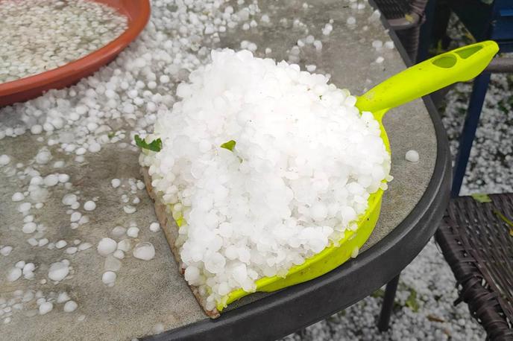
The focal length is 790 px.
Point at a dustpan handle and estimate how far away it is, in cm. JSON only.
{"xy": [428, 77], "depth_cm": 63.2}
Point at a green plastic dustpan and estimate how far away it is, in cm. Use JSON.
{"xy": [379, 106], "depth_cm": 64.4}
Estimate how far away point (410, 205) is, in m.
0.644
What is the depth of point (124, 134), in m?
0.727
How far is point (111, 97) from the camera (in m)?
0.763
